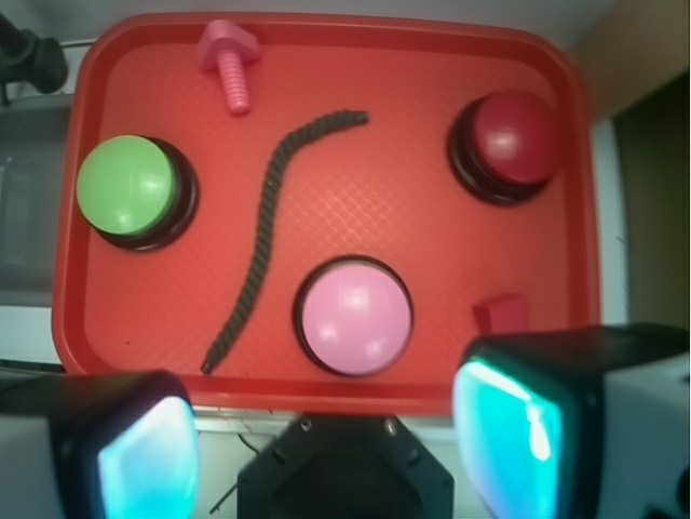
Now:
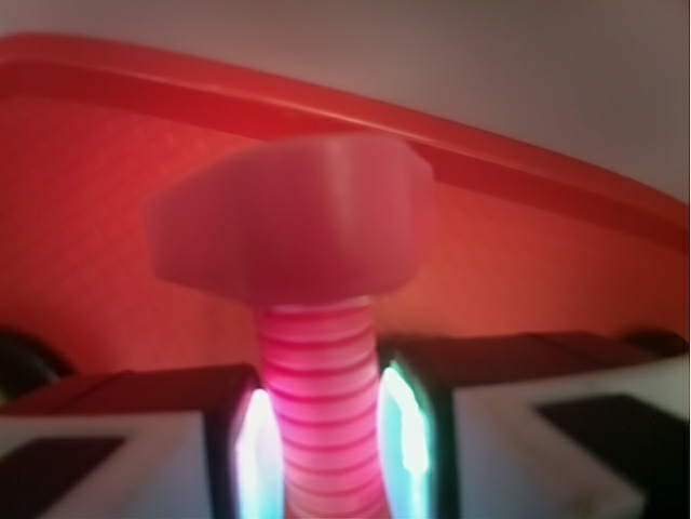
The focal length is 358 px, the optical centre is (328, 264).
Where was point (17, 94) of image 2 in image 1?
[160, 43]
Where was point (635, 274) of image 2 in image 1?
[478, 79]
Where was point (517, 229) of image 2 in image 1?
[398, 64]
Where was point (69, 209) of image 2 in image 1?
[189, 84]
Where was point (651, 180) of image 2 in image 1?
[464, 23]
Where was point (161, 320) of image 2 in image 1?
[232, 124]
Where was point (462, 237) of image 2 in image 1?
[368, 71]
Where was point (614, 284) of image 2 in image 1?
[465, 85]
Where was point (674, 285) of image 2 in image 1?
[512, 83]
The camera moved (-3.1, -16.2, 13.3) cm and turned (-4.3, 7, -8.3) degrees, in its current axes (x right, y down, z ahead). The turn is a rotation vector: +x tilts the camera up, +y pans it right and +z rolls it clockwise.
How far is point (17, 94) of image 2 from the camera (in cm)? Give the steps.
In image 1: (160, 43)
Lens distortion: too large to triangulate
Estimated depth ≈ 11.3 cm
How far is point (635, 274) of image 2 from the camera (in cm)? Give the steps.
In image 1: (478, 79)
Lens distortion: too large to triangulate
Estimated depth ≈ 15.4 cm
